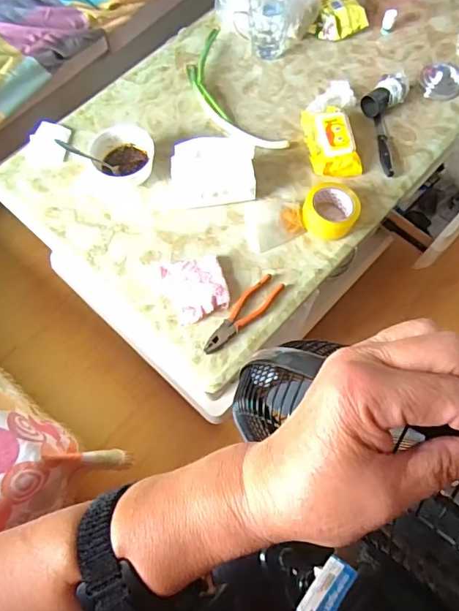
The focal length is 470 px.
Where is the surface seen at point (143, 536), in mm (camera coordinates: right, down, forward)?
(-42, 114, 233)

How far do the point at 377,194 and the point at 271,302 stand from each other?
0.32 metres

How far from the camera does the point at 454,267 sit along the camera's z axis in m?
1.39

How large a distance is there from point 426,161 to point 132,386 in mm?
910

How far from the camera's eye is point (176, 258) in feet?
3.03

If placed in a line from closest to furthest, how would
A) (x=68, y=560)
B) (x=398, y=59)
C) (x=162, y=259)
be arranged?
(x=68, y=560)
(x=162, y=259)
(x=398, y=59)

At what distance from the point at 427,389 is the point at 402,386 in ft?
0.03

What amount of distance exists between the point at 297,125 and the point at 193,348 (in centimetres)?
56.0

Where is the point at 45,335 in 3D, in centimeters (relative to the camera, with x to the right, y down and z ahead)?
(-55.2, 9.1, 141.7)

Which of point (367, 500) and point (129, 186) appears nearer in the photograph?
point (367, 500)

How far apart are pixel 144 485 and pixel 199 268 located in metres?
0.66

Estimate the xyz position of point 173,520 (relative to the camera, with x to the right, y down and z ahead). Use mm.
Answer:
(-27, 105, 232)

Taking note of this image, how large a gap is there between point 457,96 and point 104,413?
117.4cm

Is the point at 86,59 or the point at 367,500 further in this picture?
the point at 86,59

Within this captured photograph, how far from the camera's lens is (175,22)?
154.8cm

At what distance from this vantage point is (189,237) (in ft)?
3.11

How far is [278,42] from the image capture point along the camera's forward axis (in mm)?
1085

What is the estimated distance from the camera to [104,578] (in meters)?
0.23

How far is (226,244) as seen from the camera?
3.072 feet

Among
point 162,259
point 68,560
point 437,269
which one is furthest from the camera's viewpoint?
point 437,269

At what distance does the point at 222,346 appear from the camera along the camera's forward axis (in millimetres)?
854

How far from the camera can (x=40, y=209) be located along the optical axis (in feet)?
3.21

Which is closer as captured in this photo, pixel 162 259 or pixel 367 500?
pixel 367 500
